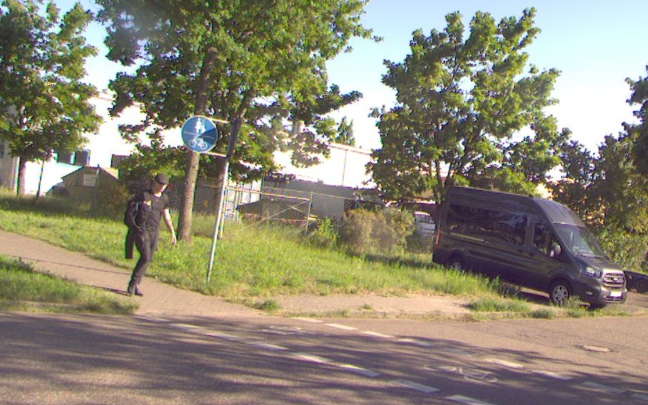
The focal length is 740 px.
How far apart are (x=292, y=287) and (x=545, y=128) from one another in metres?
15.4

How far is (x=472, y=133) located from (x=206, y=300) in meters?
17.0

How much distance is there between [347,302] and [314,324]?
2521mm

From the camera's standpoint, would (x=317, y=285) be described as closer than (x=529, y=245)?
Yes

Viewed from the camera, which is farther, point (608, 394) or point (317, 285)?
point (317, 285)

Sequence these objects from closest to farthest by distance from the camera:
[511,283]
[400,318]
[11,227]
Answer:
[400,318] < [11,227] < [511,283]

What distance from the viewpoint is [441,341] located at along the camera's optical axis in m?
10.7

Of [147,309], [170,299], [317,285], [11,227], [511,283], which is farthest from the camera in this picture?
[511,283]

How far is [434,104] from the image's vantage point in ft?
88.5

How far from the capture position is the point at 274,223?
2781 centimetres

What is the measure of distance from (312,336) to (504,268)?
35.1 feet

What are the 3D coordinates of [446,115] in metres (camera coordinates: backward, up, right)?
(-27.24, 3.12, 4.57)

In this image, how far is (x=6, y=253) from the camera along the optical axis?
14230mm

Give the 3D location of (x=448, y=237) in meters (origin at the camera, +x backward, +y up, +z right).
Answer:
(-21.29, -0.97, 3.65)

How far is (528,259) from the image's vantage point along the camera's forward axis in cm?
1884

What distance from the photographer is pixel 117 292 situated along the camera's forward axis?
1192 centimetres

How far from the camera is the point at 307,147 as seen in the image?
2622 cm

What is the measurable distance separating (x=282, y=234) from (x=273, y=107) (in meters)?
5.06

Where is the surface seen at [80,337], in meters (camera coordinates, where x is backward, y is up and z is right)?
(-8.25, -1.37, -2.49)

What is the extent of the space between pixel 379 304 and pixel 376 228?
1040cm

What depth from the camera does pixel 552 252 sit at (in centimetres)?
1784

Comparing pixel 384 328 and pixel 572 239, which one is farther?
pixel 572 239

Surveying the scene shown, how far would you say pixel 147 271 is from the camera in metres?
11.9
